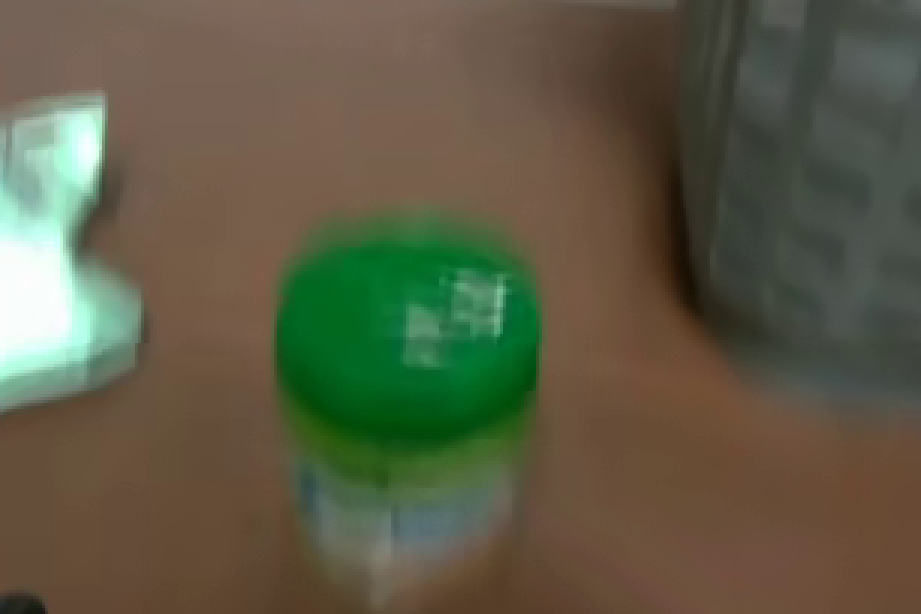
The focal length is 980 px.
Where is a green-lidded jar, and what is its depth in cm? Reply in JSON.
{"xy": [410, 317], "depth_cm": 23.6}
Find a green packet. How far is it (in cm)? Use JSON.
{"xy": [10, 323], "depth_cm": 29.1}
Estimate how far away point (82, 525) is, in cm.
27.5
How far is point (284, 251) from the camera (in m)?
0.374
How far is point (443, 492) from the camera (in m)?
0.245
